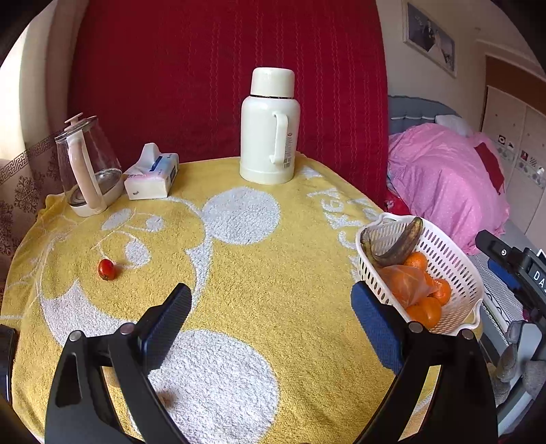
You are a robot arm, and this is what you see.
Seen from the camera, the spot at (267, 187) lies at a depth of 0.42 meters.
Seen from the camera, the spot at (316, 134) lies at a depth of 0.95 meters.
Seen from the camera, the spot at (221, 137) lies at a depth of 0.86 meters.
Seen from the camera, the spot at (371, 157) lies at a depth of 1.07 meters.
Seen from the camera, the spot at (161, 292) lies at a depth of 0.22 meters.
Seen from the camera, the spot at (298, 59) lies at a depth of 0.78 meters.
